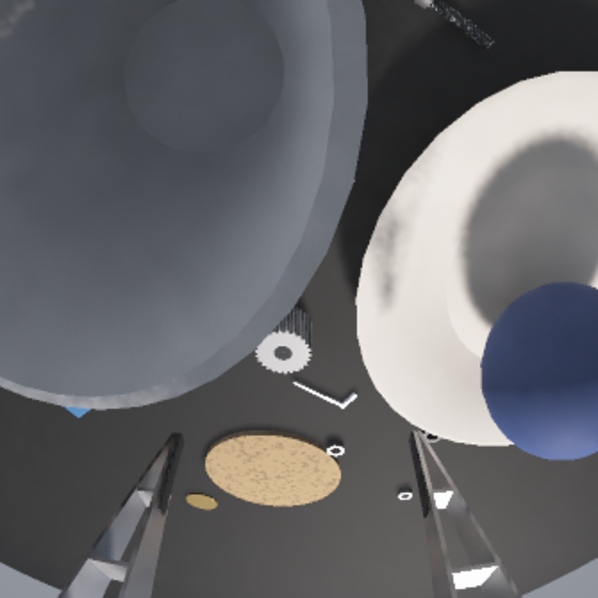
Is the coaster near (274, 468) leftward or rightward of the gripper?
Answer:
Left.
Does the plate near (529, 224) appear on the left or right relative to the tool tip?
Answer:
Right.
How far left or right should I steer the arm to line up with the ball?
Answer:
Right 87 millimeters.
Could you work out how far sideways the hand has to go to line up with the bolt?
Answer:
Right 53 millimeters.
What left-right shift would put the TCP in line with the hex key?
Answer:
Right 14 millimeters.
